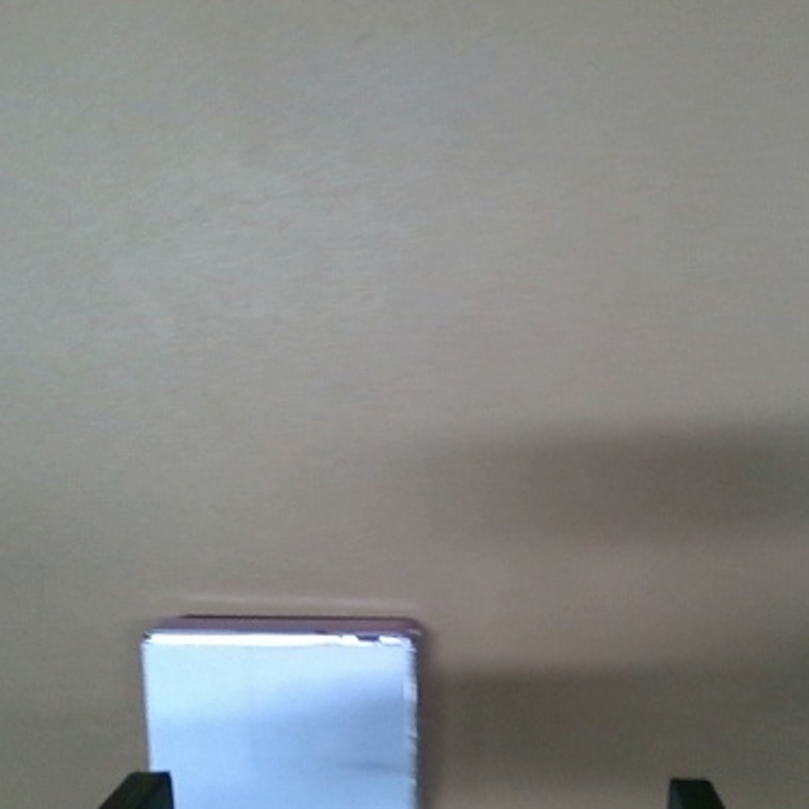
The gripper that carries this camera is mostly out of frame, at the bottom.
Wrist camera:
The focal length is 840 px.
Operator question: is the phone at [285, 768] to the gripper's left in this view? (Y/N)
Y.
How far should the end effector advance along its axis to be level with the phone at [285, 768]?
It's 7.3 cm.
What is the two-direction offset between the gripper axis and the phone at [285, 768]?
Go 4.6 cm left and 2.8 cm down.
